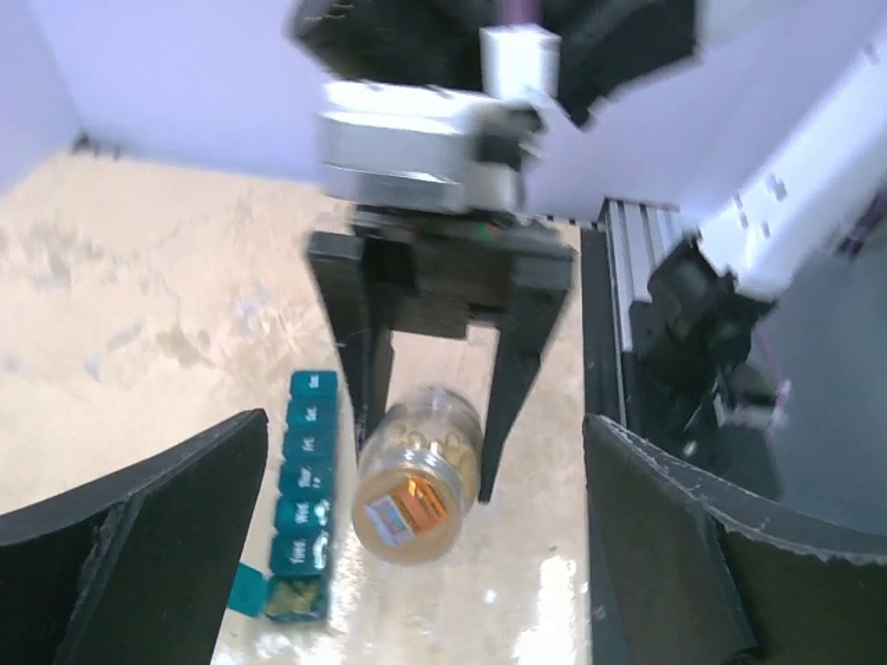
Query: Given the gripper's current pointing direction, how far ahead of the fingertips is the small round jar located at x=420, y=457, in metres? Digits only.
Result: 0.016
